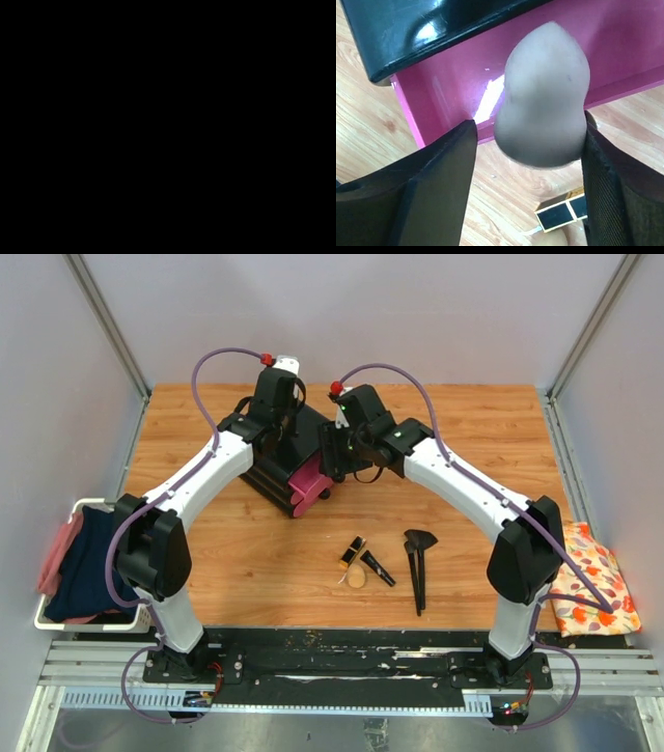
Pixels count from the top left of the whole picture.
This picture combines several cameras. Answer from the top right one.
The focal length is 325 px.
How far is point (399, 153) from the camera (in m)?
0.40
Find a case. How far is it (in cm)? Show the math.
Location: (562, 211)
Edges: (557, 196), (568, 224)
Apparent size = √((568 - 557)² + (224 - 196)²) = 30 px
Physical size ≈ 2.8 cm
Distance from the camera = focal length · physical size / apparent size = 325 · 2.8 / 30 = 30.3 cm
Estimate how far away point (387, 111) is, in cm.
39.5
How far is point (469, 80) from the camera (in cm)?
20.9
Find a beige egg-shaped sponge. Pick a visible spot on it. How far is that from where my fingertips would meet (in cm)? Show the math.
Where the fingertips would meet: at (525, 128), depth ≈ 14.9 cm
Beige egg-shaped sponge: at (541, 98), depth ≈ 12.3 cm
Forward = object depth - fingertip depth = 12.3 - 14.9 = -2.6 cm
Right of the fingertips ≈ 0.7 cm
Down from the fingertips ≈ -1.5 cm
Total distance = √(forward² + right² + down²) = √((-2.6)² + 0.7² + (-1.5)²) = 3.1 cm
